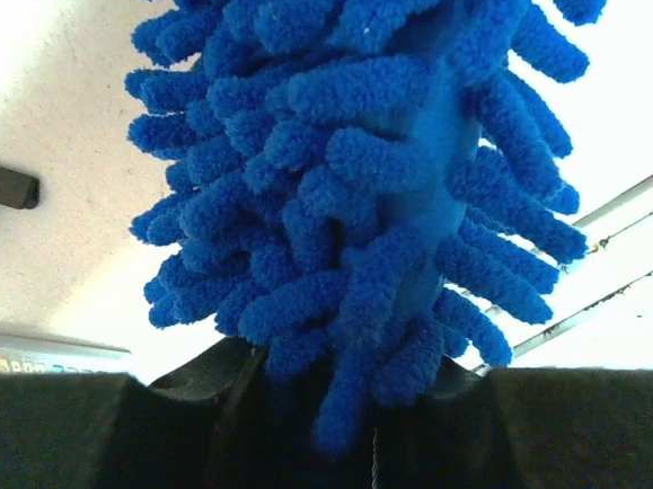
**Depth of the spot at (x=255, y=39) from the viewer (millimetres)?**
Roughly 80 mm from the viewpoint.

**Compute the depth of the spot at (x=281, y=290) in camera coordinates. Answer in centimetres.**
Close to 8.3 cm.

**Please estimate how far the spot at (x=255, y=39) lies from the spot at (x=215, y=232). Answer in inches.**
That's roughly 1.4 in.

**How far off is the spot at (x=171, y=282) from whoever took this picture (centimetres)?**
Looks like 9.5 cm.

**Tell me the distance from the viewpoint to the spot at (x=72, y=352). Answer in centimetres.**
Somewhere near 29.0 cm.

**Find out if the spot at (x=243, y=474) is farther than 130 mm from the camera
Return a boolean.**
false

